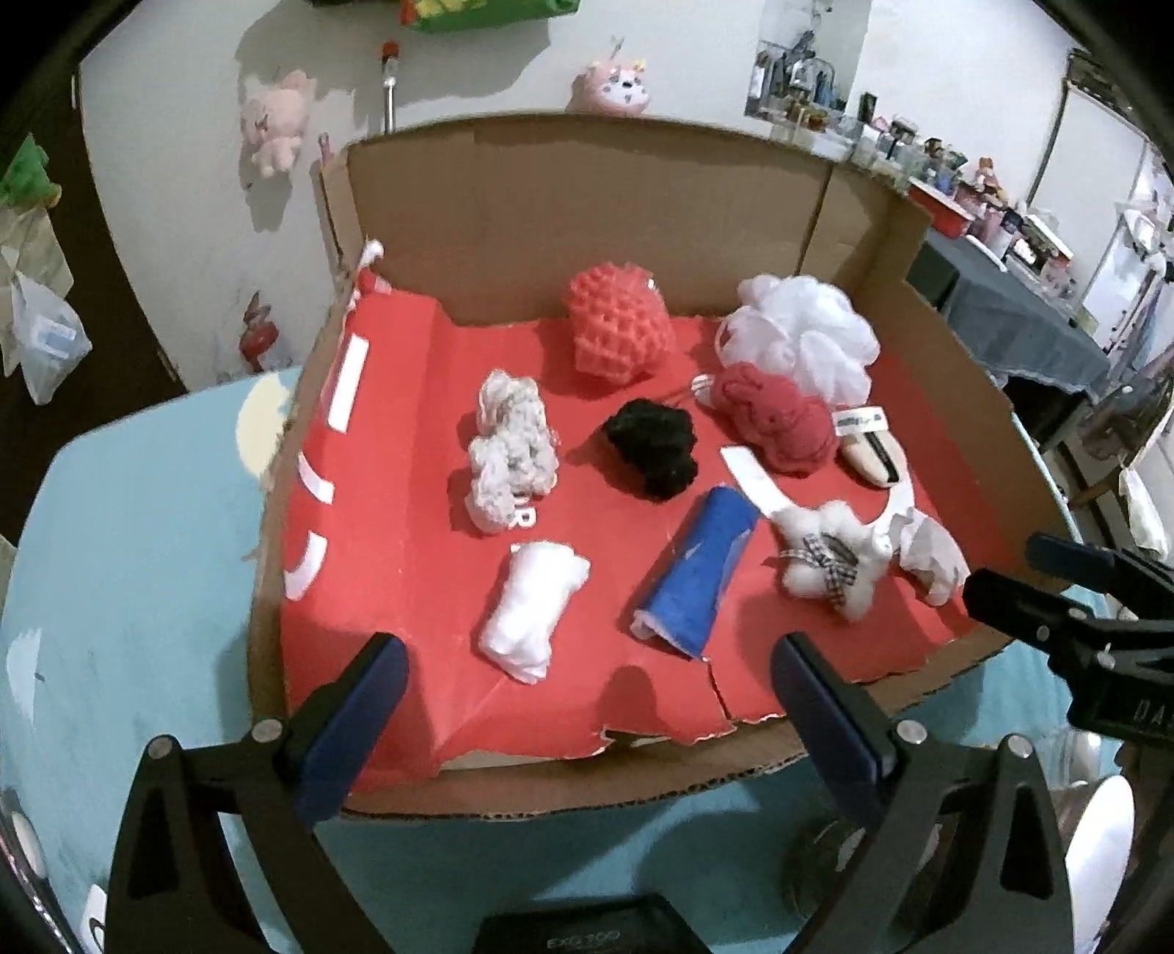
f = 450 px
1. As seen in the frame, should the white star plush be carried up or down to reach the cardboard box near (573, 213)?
up
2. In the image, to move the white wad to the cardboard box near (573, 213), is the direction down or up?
up
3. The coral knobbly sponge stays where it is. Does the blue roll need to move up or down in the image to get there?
up
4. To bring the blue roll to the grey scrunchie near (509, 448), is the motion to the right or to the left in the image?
left
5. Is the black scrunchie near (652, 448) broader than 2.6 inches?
no
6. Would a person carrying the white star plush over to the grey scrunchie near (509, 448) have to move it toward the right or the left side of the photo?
left
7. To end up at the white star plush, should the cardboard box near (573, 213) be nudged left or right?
right
